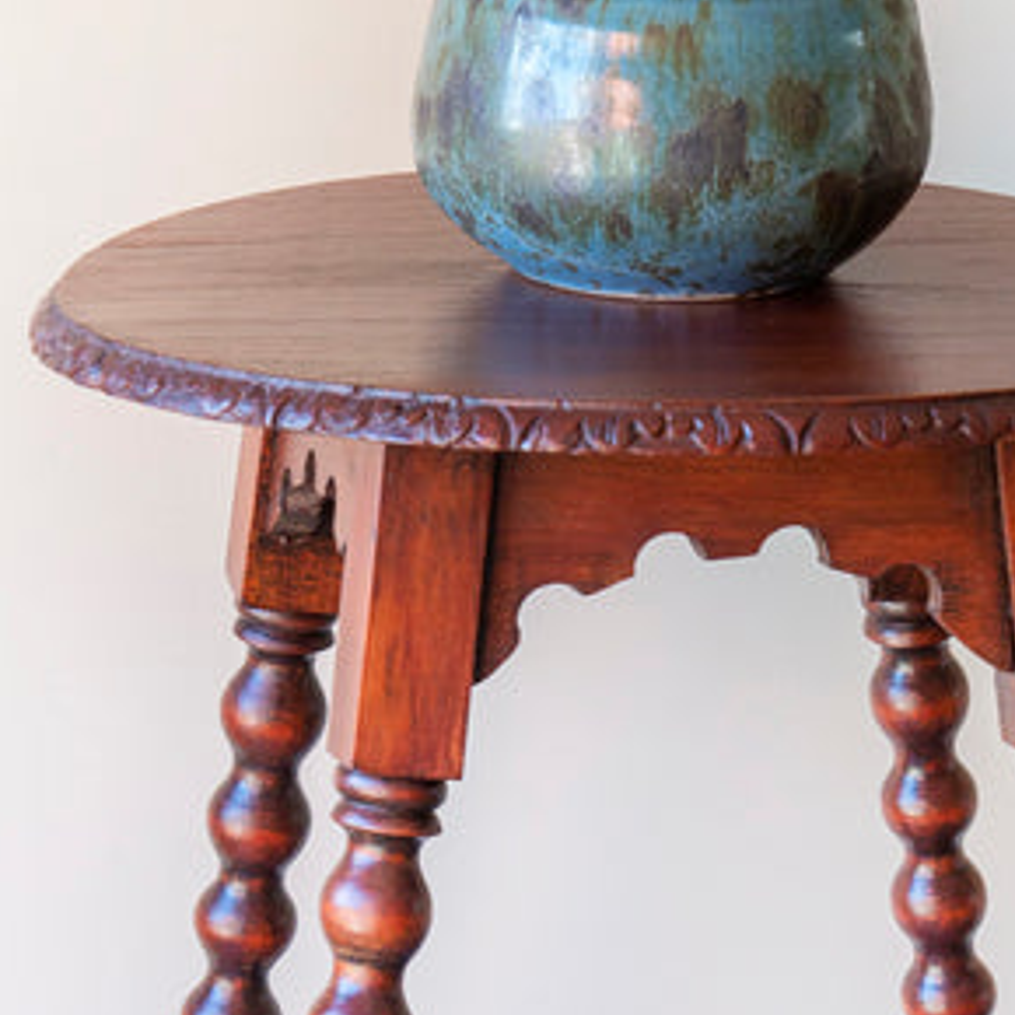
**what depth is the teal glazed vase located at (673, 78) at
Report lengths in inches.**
70.9 in

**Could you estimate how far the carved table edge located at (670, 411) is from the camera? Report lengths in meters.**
1.725 m

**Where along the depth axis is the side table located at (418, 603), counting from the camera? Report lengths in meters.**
1.780 m

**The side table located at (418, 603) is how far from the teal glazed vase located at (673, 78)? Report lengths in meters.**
0.199 m

